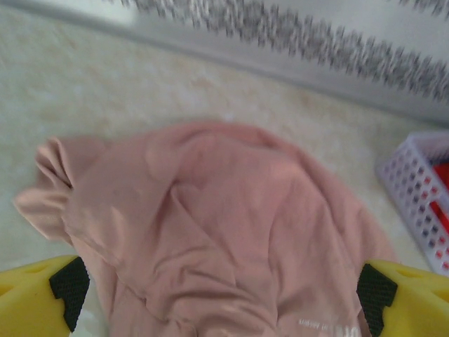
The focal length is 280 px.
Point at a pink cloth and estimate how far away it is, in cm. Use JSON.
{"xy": [209, 229], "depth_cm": 28.8}
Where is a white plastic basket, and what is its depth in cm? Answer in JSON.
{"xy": [412, 182], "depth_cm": 38.8}
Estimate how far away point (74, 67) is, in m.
0.400
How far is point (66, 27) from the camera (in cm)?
44.0
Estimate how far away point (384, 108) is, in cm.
57.1
